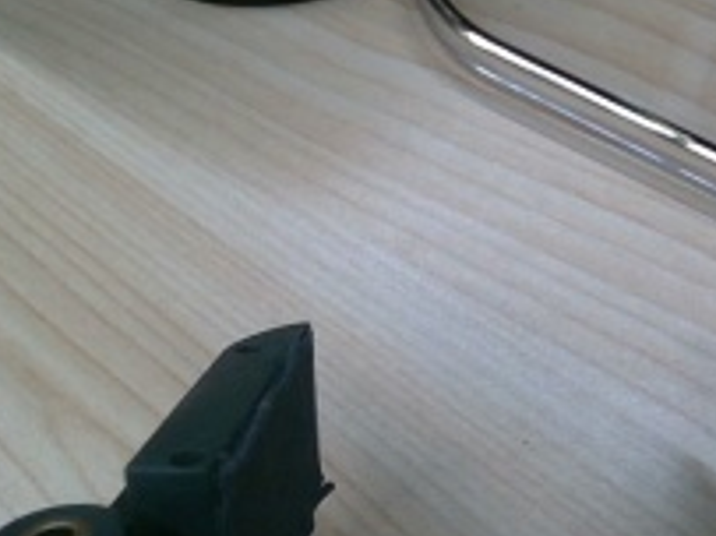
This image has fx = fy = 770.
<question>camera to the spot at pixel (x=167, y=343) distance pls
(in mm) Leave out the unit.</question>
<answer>134</answer>
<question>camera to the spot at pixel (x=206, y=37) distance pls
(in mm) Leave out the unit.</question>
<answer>178</answer>
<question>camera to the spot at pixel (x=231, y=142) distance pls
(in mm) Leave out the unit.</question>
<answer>159</answer>
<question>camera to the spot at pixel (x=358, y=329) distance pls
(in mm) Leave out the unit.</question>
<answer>130</answer>
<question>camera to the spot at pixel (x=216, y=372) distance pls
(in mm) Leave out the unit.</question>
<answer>82</answer>
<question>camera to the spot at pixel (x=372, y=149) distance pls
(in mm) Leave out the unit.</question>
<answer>152</answer>
